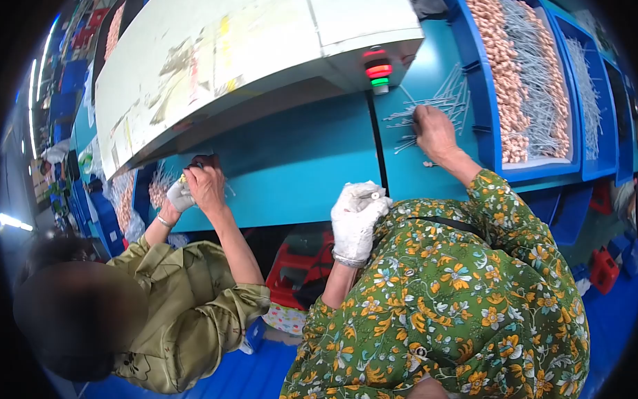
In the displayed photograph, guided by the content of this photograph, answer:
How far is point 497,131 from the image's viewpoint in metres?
0.258

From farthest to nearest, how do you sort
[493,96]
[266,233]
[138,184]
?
[266,233]
[138,184]
[493,96]

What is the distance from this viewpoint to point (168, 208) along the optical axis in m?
0.459

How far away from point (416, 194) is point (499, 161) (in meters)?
0.206

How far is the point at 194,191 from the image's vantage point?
404mm

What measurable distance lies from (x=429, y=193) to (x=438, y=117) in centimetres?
18.2

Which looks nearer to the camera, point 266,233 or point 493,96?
point 493,96

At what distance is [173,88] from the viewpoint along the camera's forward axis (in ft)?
0.639

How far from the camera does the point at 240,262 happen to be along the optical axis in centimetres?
43.8

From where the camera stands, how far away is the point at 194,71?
0.596ft

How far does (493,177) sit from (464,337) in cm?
26.2

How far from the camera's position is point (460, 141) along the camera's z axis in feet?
1.223

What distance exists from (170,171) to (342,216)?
2.074 feet

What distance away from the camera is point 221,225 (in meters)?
0.430

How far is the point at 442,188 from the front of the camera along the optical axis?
42.0cm

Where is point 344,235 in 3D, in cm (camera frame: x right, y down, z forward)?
(3.5, 5.1, 29.8)

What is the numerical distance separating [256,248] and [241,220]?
331 mm

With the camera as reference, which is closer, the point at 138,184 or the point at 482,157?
the point at 482,157

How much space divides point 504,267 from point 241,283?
1.598 ft

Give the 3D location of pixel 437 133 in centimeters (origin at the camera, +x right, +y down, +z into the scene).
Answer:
(20.1, -11.5, 31.4)

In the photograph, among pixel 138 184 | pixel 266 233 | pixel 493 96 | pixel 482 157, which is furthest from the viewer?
pixel 266 233

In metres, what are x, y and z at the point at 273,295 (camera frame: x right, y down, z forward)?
(-0.252, 0.523, 1.072)
